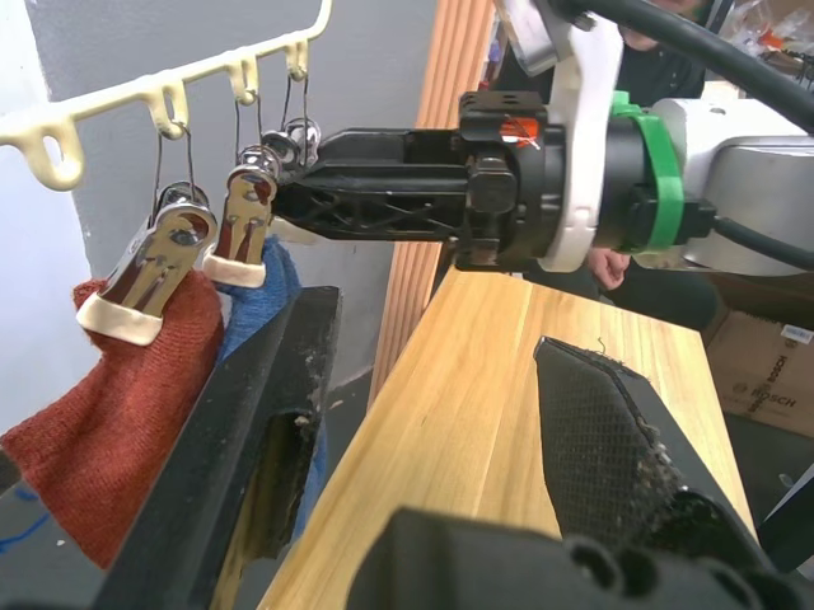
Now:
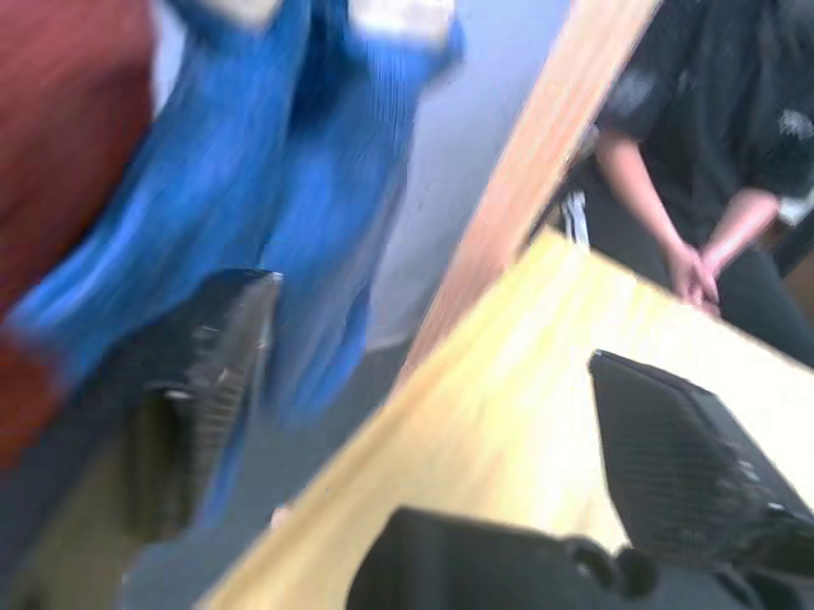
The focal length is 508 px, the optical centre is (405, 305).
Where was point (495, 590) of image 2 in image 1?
on the gripper
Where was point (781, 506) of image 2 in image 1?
on the gripper
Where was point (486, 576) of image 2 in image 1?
on the gripper
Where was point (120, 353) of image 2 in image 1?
on the gripper
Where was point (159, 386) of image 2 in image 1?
on the gripper
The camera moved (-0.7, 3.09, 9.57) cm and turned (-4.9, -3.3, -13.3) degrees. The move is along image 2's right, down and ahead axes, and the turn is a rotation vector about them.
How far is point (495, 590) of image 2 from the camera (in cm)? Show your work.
Same point in image 1: it moves with the camera, so can't triangulate
Depth by eye ≈ 4.8 cm
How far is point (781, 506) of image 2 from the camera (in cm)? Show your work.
Same point in image 1: it moves with the camera, so can't triangulate
Depth by eye ≈ 6.6 cm
